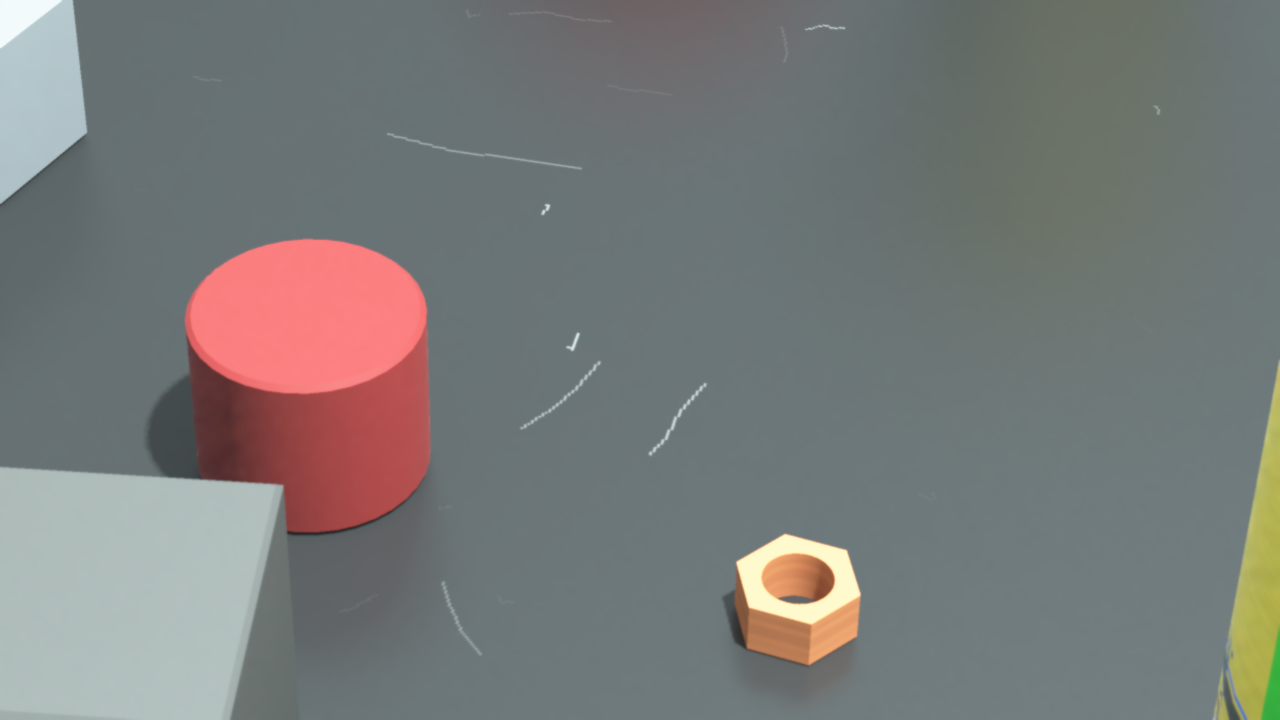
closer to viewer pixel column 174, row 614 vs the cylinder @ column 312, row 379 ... Pixel column 174, row 614.
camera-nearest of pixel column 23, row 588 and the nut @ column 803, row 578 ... Pixel column 23, row 588.
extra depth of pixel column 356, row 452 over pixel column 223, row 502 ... 7.3cm.
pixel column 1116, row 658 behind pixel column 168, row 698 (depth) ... 9.1cm.
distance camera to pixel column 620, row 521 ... 49.8cm.
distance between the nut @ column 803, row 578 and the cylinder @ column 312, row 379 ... 7.6cm.
